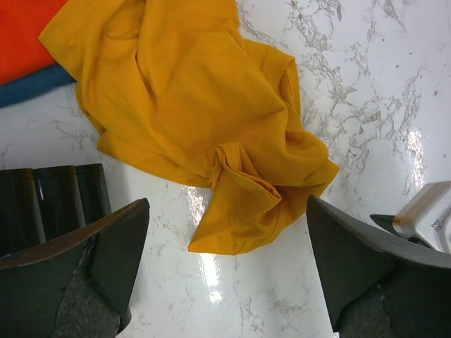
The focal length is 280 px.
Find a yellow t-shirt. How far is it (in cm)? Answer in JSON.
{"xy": [192, 102], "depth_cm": 29.6}
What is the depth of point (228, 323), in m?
0.354
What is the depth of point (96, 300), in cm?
9.1
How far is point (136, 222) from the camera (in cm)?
13.0
